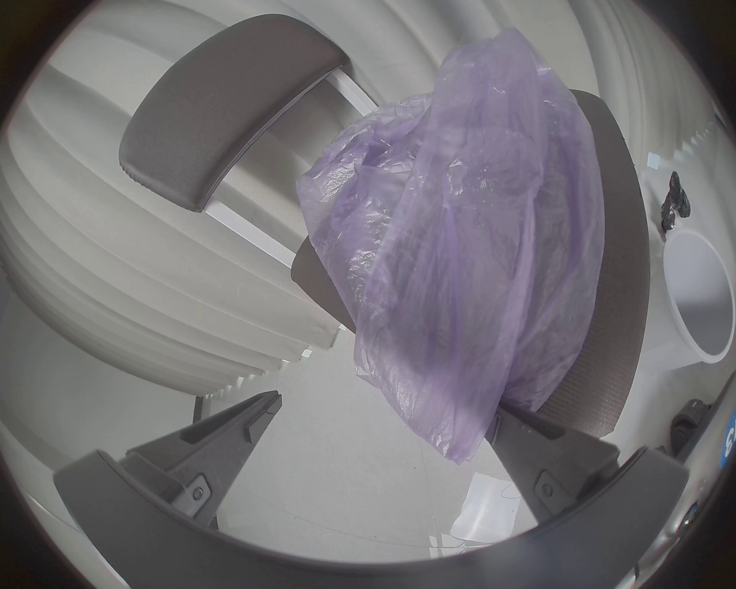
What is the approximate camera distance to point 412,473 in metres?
0.41

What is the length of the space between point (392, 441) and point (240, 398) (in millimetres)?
1146

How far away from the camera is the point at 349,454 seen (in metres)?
0.54

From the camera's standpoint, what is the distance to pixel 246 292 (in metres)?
0.53

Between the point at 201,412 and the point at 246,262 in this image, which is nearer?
the point at 246,262

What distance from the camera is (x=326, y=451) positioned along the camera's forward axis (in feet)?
1.93

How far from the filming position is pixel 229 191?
0.34 meters

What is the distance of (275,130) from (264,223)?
0.672 feet

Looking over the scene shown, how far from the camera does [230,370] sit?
974 mm

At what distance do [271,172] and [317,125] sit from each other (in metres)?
0.13

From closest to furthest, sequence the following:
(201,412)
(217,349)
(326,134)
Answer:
1. (326,134)
2. (217,349)
3. (201,412)

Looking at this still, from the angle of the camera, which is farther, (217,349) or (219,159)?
(217,349)

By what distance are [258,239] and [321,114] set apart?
0.29 meters

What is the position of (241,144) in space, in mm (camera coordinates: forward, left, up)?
(208, 180, 215)

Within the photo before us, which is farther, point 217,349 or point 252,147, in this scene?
point 217,349

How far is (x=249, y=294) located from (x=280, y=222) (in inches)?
9.70

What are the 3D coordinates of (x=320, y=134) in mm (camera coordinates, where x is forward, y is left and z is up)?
(322, 94, 320)

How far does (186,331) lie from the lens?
60.5cm

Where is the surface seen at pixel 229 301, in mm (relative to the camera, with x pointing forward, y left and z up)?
(510, 405, -17)

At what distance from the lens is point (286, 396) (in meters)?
0.84

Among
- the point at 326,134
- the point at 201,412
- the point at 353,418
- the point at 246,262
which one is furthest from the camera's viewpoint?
the point at 201,412

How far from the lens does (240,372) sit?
3.346 ft

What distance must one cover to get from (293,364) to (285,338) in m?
0.22
